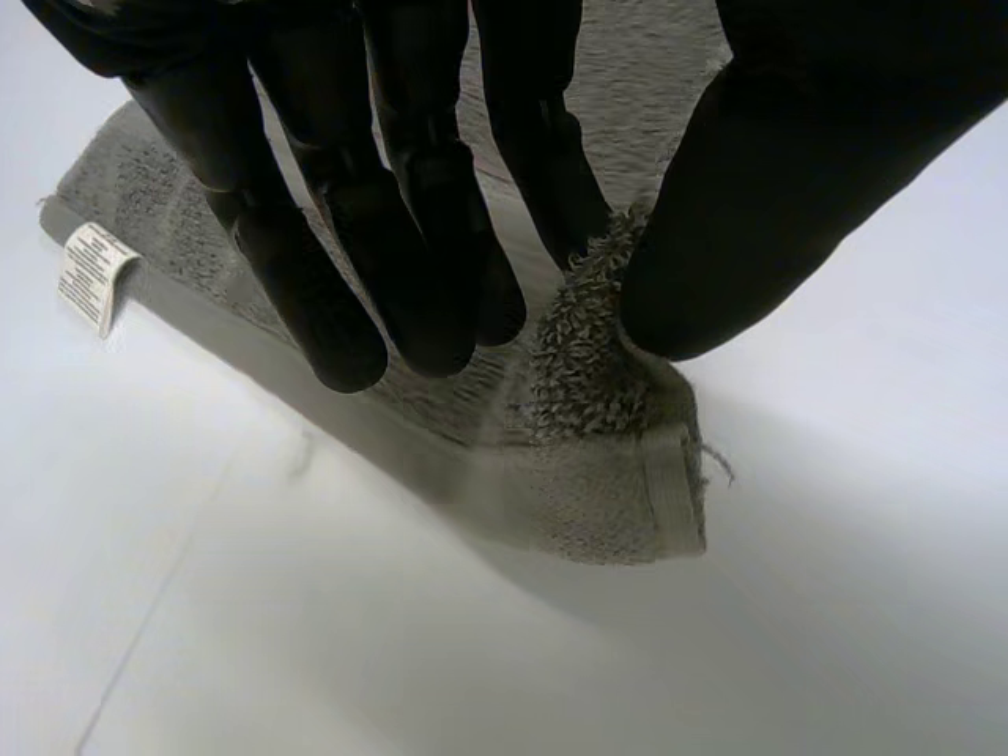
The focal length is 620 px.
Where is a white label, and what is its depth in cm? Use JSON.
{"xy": [95, 276], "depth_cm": 28.9}
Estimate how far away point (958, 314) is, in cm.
16.8
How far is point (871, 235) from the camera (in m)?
0.181
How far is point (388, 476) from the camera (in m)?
0.206
